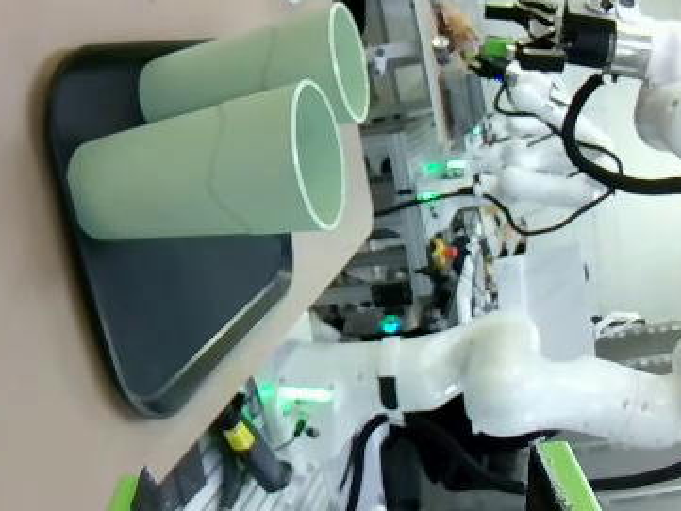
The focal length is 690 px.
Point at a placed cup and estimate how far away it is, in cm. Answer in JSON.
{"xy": [315, 48], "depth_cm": 43.7}
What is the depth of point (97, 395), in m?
0.418
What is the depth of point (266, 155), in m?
0.353
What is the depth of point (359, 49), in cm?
51.5
